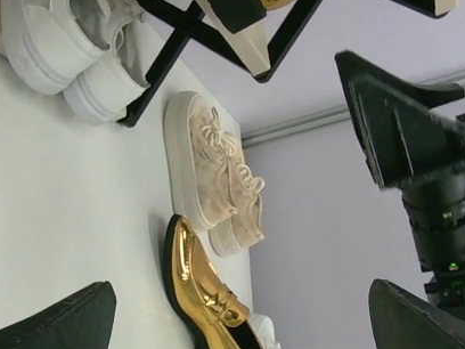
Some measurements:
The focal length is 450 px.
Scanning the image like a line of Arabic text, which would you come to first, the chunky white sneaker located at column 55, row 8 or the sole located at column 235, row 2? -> the sole
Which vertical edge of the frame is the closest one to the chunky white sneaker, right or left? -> left
